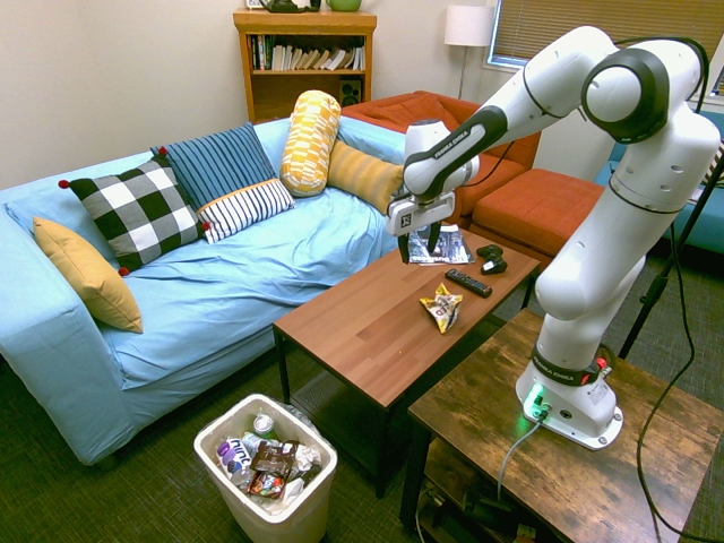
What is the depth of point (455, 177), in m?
0.925
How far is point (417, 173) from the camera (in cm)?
89.9
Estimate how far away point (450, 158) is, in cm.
84.6
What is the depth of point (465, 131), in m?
0.807
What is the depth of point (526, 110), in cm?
75.1
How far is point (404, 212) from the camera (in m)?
1.058
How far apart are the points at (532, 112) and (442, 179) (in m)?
0.198
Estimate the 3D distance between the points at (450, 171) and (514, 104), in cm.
16.0
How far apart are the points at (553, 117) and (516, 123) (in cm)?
6.0
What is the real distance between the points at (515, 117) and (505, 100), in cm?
3.4
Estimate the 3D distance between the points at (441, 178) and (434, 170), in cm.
2.0
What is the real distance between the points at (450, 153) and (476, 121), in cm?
7.6
